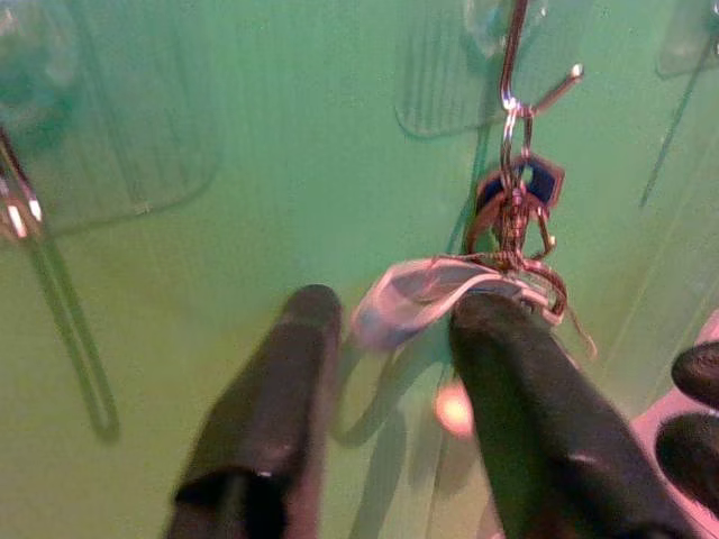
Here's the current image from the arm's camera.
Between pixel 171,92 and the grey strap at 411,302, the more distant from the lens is the grey strap at 411,302.
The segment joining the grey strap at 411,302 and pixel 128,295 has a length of 5.9 centimeters.
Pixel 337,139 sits 9.1 centimeters from the camera.
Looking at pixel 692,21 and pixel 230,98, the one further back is pixel 692,21.
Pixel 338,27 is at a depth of 7.9 centimeters.
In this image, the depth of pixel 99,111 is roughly 6.7 centimeters.
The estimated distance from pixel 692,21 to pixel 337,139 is 12.2 centimeters.
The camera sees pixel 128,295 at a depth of 8.4 centimeters.
